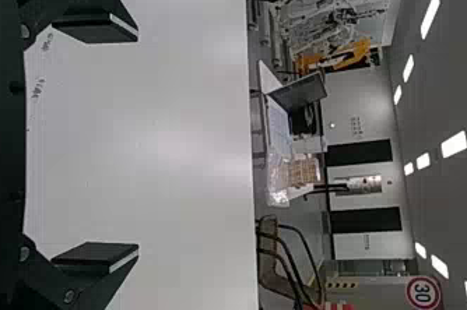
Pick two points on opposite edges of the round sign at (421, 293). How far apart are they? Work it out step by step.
Actual size ≈ 42.8 cm
Endpoints: (407, 293), (439, 293)
Apparent size = 439 - 407 = 32 px
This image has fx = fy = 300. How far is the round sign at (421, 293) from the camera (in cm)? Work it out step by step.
Depth = focal length · actual size / apparent size = 300 · 42.8 / 32 = 401.2 cm
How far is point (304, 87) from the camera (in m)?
1.372
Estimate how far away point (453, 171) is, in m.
5.271
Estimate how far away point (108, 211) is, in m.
0.262
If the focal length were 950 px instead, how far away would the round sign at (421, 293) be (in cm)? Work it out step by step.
Depth = focal length · actual size / apparent size = 950 · 42.8 / 32 = 1270.6 cm
